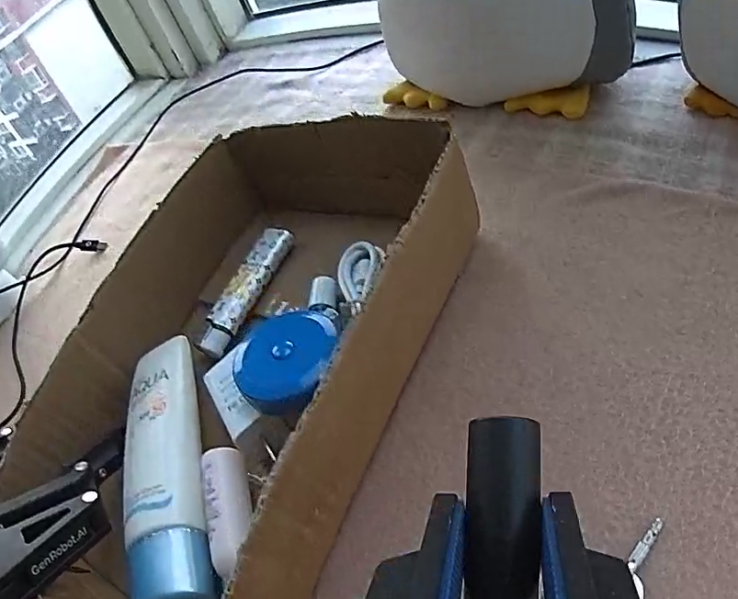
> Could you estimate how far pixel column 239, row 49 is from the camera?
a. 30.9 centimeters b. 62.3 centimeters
b
